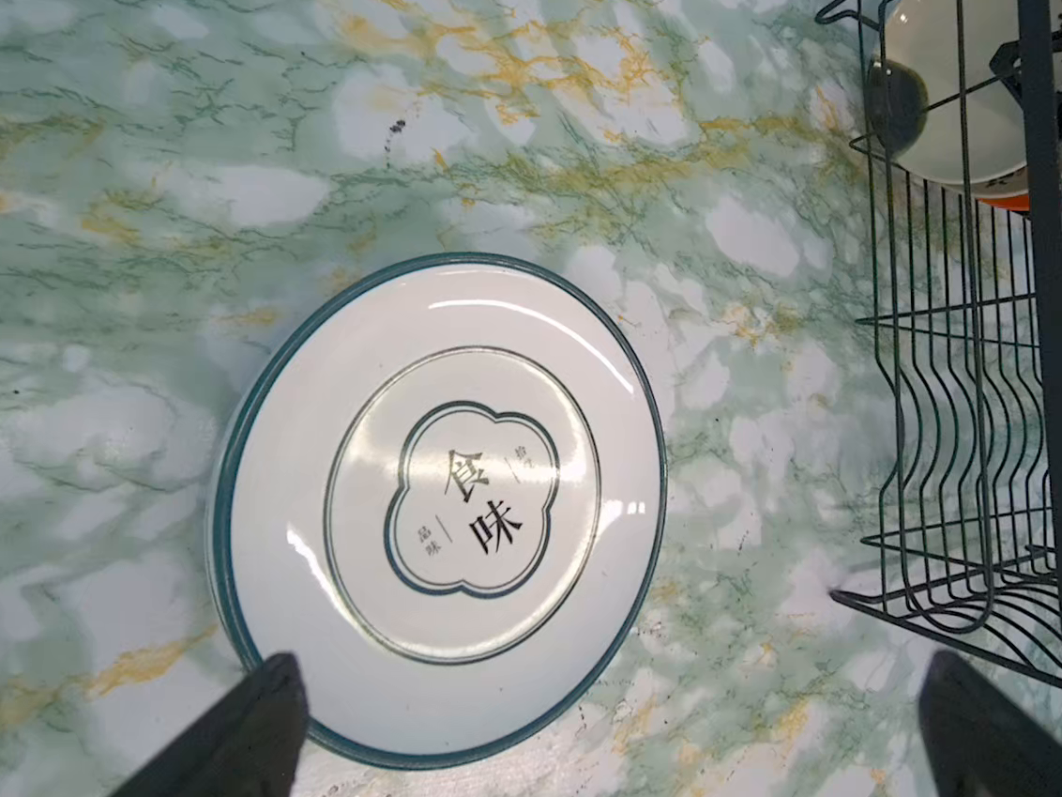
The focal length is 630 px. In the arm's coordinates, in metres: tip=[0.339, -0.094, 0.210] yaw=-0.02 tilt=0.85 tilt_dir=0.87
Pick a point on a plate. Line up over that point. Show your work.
Plate: at (435, 517)
Spot straight below the gripper: (334, 541)
Offset right in the image ≈ 0.037 m
Offset up in the image ≈ 0.005 m
Image right, in the arm's axes = (cos(yaw), sin(yaw)) = (cos(-0.02), sin(-0.02)) = (1.000, -0.020)
Image up, in the arm's axes = (-sin(yaw), cos(yaw)) = (0.020, 1.000)
Move = offset right × image right + offset up × image up = 0.037 × (1.000, -0.020) + 0.005 × (0.020, 1.000) = (0.037, 0.004) m
New position = tip + move = (0.339, -0.094) + (0.037, 0.004) = (0.376, -0.090) m
Distance to move = √(0.037² + 0.004²) = 0.037 m
Lined up to begin with (within 0.02 m)? 0.037 ≥ 0.02, so no
